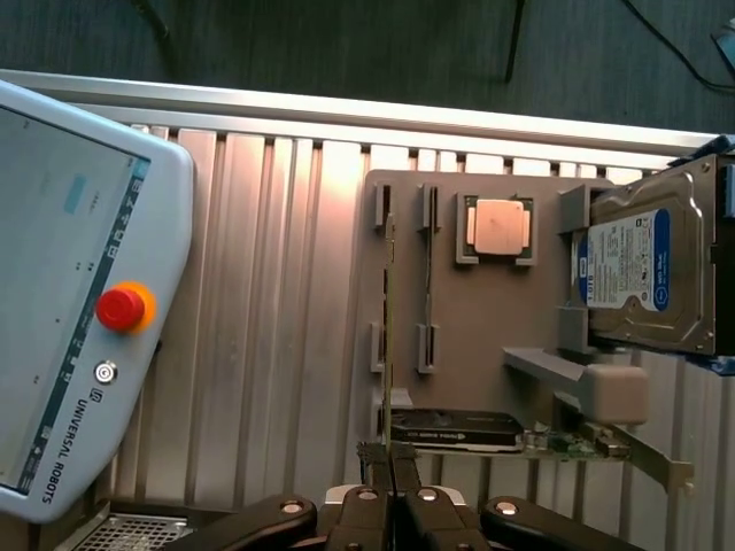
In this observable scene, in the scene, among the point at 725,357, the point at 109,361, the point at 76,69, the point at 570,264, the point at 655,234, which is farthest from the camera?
the point at 76,69

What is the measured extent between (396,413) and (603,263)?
0.587ft

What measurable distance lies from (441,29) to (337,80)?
0.331 m

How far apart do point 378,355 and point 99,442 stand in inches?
8.36

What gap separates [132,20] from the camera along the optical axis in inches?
47.93

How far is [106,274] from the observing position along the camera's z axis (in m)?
0.329

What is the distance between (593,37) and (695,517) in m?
1.328

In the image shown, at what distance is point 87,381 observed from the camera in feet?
1.068

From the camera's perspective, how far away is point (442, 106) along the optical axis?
1.243 m

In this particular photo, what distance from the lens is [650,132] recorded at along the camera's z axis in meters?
0.384

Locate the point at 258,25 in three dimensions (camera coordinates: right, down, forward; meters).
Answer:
(-0.295, -0.699, 1.229)

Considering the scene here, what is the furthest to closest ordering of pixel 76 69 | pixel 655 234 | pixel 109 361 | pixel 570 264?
pixel 76 69, pixel 570 264, pixel 109 361, pixel 655 234

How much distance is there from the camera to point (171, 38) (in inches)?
47.92

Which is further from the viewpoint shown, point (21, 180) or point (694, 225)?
point (21, 180)

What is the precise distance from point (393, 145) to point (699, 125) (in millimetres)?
1342

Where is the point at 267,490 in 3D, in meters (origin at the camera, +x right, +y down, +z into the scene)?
(-0.080, 0.168, 0.361)

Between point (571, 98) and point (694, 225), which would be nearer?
point (694, 225)

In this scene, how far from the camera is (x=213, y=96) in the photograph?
372 mm

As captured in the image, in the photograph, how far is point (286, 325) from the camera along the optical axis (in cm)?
36.8

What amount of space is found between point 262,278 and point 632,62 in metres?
1.395

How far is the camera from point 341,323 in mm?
369

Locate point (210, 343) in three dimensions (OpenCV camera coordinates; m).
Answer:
(-0.126, 0.051, 0.365)

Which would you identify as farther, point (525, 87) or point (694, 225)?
point (525, 87)
